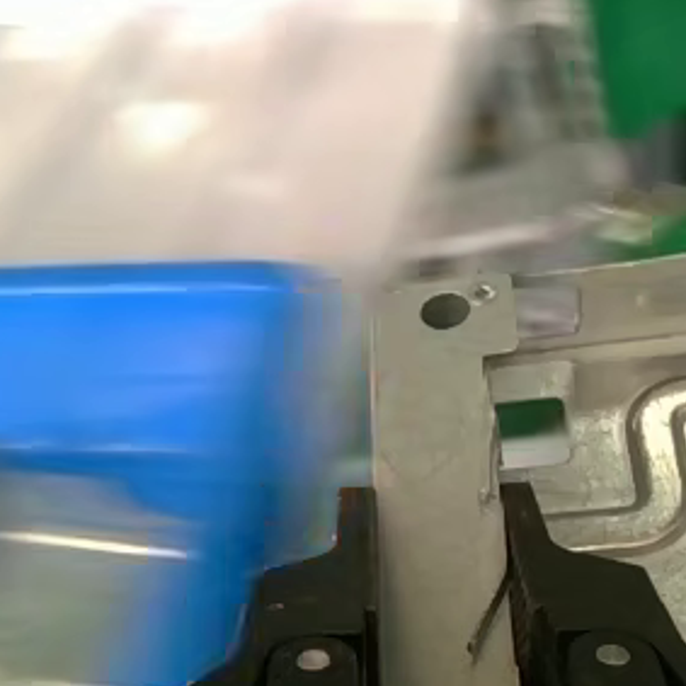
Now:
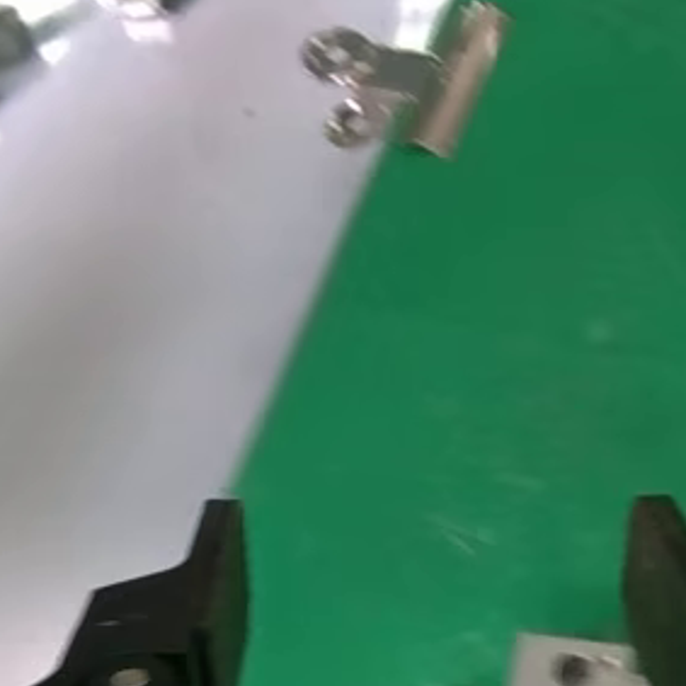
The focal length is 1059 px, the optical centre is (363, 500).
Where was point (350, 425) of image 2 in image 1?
out of view
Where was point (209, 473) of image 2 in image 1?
out of view
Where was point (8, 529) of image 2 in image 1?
out of view
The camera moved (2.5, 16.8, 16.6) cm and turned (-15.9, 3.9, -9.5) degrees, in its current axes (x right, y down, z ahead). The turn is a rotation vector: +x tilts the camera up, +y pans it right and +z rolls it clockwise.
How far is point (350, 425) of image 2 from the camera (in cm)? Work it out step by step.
Same point in image 1: out of view, so can't triangulate
Depth by eye ≈ 29.8 cm
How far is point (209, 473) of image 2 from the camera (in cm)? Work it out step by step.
Same point in image 1: out of view, so can't triangulate
Depth by eye ≈ 43.6 cm
